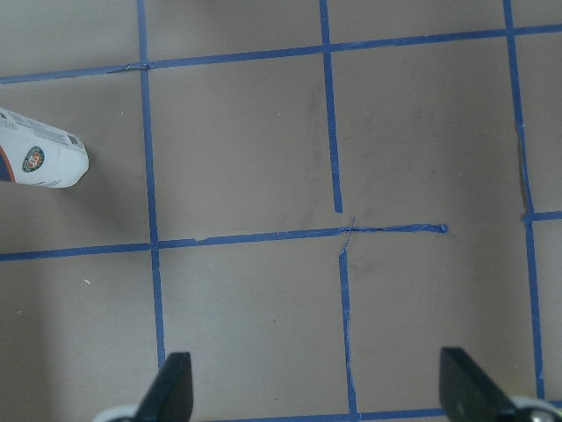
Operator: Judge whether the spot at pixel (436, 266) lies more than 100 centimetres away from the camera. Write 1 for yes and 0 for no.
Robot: 0
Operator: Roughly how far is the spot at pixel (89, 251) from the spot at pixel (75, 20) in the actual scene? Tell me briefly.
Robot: Around 30.6 centimetres, point to point.
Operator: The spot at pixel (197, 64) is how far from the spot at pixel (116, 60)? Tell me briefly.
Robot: Approximately 10.8 centimetres.
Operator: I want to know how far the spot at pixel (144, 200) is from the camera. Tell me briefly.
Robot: Close to 53.3 centimetres.
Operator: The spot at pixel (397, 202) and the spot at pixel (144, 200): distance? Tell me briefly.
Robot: Somewhere around 32.7 centimetres.
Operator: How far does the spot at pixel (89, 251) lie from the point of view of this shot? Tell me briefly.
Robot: Depth: 53.5 centimetres.
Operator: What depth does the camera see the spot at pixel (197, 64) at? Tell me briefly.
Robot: Roughly 53.4 centimetres from the viewpoint.
